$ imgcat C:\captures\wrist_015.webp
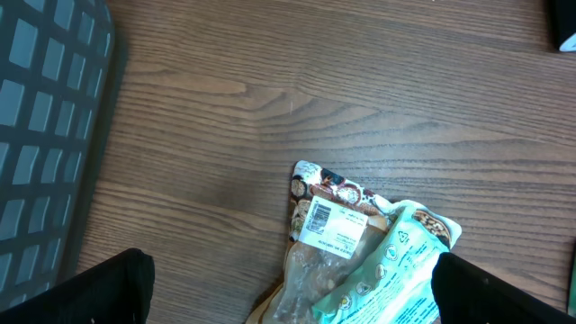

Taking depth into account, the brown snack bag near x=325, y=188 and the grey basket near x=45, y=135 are 21 centimeters apart.
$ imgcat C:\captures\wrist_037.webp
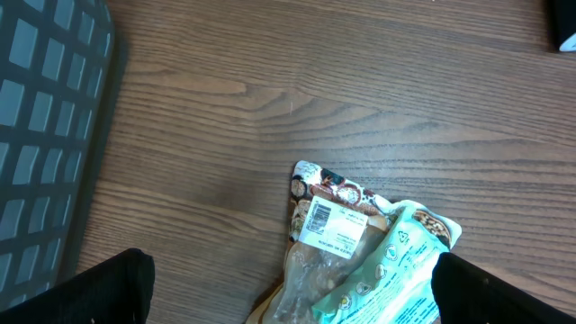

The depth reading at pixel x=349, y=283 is 23 centimeters.
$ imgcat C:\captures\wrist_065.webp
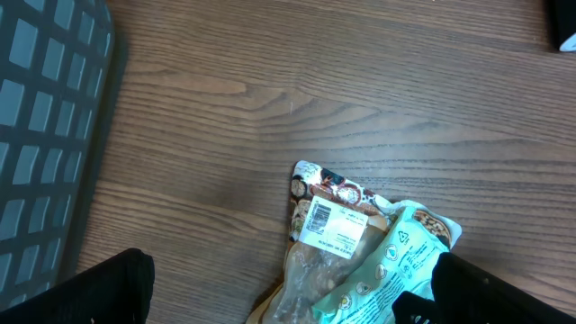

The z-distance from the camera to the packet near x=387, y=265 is 22 centimeters.
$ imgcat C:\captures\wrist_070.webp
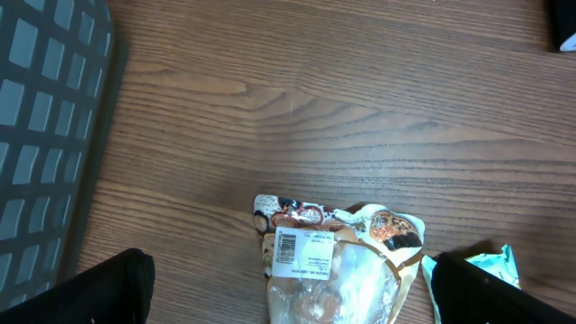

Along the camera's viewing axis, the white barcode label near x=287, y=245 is 24 centimeters out.
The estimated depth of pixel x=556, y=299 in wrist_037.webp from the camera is 26 centimeters.
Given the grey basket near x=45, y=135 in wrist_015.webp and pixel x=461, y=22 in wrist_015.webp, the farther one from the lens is pixel x=461, y=22 in wrist_015.webp.
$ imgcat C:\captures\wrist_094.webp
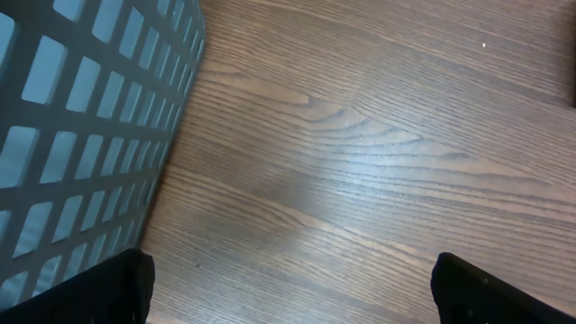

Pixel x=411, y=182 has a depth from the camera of 32 centimeters.
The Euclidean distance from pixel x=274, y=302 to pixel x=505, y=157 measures 30 centimeters.
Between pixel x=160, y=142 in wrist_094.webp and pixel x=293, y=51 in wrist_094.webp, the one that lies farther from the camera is pixel x=293, y=51 in wrist_094.webp.
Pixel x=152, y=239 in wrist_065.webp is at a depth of 28 centimeters.
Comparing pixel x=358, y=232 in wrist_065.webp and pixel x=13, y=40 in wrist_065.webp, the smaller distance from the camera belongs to pixel x=13, y=40 in wrist_065.webp.
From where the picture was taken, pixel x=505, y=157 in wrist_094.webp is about 32 centimeters away.
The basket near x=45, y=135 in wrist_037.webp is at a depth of 20 centimeters.
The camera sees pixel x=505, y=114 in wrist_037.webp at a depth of 27 centimeters.
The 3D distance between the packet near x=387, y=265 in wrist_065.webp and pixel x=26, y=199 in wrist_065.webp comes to 26 centimeters.
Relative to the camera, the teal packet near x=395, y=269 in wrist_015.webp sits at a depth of 23 centimeters.
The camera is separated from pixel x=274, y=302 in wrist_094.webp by 32 centimeters.
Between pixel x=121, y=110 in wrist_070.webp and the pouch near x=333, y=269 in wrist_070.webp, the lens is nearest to the pouch near x=333, y=269 in wrist_070.webp.
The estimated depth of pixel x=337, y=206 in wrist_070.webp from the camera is 27 centimeters.
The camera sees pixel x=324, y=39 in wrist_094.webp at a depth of 32 centimeters.
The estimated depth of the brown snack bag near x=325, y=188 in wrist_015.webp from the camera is 25 centimeters.
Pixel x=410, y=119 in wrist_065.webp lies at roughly 27 centimeters from the camera.
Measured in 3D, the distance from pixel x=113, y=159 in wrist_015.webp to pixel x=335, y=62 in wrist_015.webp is 24 centimeters.
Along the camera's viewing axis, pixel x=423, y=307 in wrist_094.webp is 32 centimeters out.
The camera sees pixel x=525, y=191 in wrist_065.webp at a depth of 27 centimeters.
